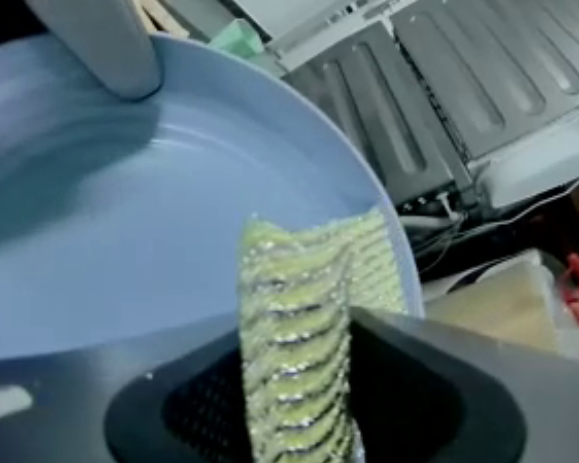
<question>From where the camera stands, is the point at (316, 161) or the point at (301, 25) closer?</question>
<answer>point at (316, 161)</answer>
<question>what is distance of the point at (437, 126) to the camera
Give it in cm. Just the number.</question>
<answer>56.7</answer>
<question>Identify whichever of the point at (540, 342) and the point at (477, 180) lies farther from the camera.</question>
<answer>point at (477, 180)</answer>
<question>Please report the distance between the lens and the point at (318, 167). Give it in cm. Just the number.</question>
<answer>14.9</answer>
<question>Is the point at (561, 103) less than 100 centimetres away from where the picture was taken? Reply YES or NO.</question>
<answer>YES</answer>
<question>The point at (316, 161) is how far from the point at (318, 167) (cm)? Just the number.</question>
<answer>0.3</answer>
